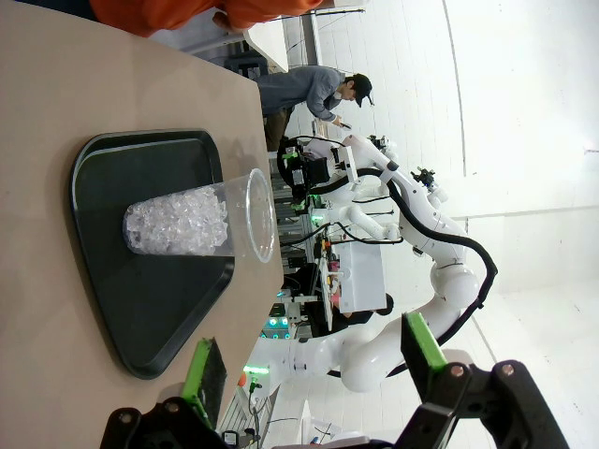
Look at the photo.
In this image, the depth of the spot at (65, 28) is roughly 20.5 cm.
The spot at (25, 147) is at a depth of 19.2 cm.
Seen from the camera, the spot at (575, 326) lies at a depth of 308.7 cm.
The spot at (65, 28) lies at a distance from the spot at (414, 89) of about 406.7 cm.
